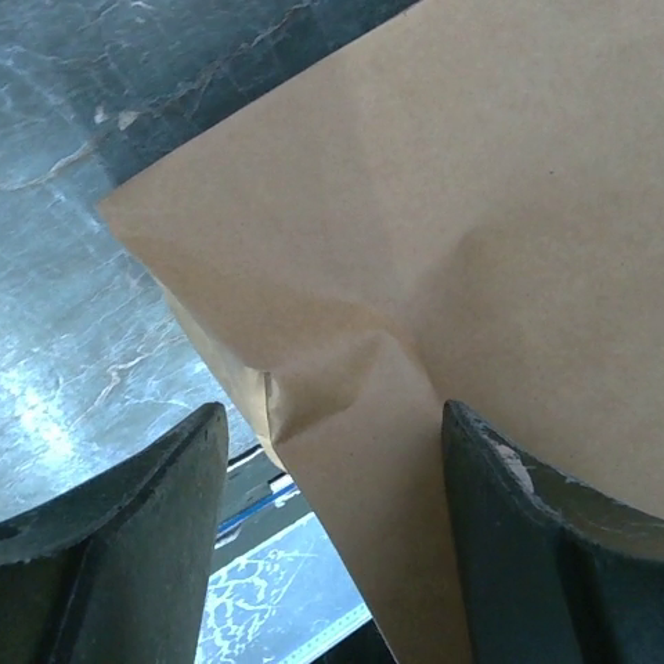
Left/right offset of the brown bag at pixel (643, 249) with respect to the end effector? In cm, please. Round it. 9 cm to the right, more or less.
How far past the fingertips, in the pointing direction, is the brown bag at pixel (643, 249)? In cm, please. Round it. The brown bag at pixel (643, 249): 4 cm.
